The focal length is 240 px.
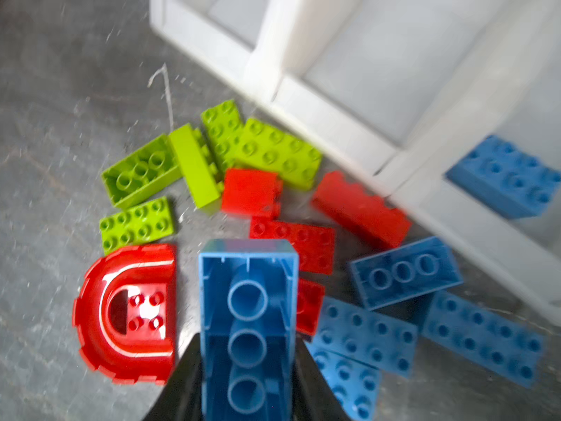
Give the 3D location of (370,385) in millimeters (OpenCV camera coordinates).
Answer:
(57, 107, 163)

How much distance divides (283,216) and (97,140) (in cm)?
19.5

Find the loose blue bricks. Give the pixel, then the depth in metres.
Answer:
(402, 273), 0.176 metres

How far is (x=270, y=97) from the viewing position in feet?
0.57

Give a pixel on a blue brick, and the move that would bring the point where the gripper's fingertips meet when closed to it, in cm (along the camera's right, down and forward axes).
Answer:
(248,276), offset (0.3, -3.0, -1.6)

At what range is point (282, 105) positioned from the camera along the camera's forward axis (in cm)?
17.5

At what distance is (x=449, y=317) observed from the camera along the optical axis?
0.17 m

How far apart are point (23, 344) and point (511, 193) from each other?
39.7 cm

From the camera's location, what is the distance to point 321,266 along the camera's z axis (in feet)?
0.56

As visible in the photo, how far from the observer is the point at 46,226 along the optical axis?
0.646 feet

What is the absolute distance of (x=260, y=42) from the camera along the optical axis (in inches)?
6.30

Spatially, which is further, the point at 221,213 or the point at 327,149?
the point at 221,213

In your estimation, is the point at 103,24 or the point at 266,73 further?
the point at 103,24

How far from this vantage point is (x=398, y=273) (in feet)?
0.58

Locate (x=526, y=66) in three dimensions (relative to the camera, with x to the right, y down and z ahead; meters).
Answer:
(0.114, -0.063, 0.128)

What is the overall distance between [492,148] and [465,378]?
5.88 inches

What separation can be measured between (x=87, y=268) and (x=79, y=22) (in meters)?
0.25

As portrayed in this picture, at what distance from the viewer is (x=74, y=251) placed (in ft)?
0.64

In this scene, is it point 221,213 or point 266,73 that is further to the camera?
point 221,213
